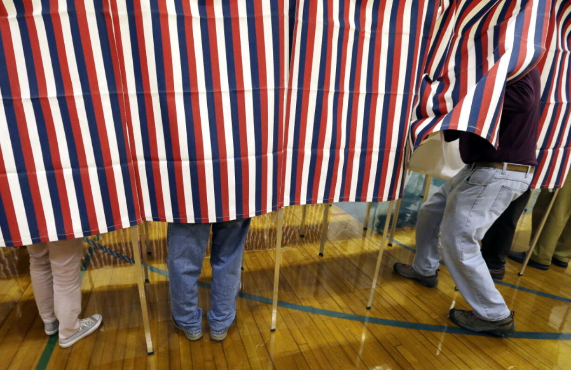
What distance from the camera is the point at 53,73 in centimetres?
108

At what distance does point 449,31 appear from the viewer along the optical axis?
62.1 inches

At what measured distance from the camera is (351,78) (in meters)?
1.48

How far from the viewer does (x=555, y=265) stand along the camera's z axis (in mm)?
2600

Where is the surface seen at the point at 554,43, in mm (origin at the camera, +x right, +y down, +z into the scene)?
(1496, -786, 1843)

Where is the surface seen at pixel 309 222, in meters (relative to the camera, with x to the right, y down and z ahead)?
(0.22, 0.35, 3.08)

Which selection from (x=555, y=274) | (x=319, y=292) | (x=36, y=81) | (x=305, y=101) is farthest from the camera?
(x=555, y=274)

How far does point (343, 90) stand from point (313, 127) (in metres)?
0.21

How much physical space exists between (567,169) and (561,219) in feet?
1.72

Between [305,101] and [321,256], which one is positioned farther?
[321,256]

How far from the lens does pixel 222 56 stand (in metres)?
1.21

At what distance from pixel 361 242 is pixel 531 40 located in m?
1.79

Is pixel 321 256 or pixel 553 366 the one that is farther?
pixel 321 256

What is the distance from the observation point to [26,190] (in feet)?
3.81

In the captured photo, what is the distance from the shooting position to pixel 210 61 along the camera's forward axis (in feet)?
3.93

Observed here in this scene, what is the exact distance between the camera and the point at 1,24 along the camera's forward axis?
1015 mm

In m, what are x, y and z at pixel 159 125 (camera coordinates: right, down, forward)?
(-0.46, -0.22, 1.22)

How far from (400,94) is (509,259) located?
195cm

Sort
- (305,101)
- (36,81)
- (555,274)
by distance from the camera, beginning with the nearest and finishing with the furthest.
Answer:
(36,81)
(305,101)
(555,274)

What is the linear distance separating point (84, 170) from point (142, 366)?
89 centimetres

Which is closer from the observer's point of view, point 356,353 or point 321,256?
point 356,353

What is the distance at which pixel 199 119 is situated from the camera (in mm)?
1235

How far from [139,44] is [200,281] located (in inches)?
56.2
